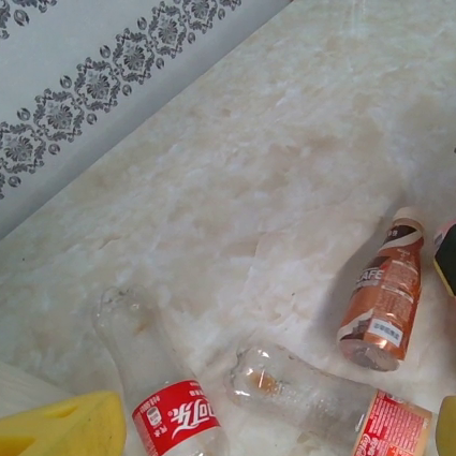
Which way, and how far, should the hand shift sideways to be centered on the red-labelled bottle at 172,424? Roughly is fine.
=> left: 8 centimetres
Forward gap along the gripper's pointing direction between gripper tips and the red-labelled bottle at 172,424? Roughly is fine.
=> 17 centimetres
